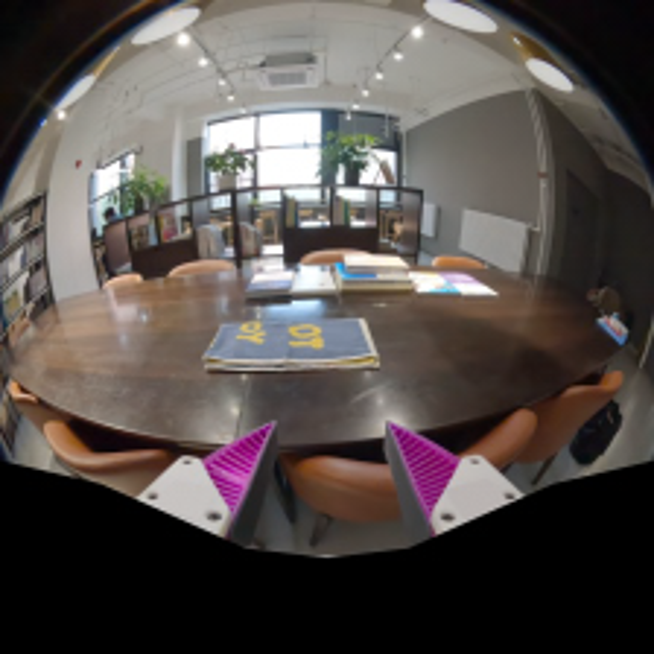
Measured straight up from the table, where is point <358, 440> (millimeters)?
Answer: 0 millimeters
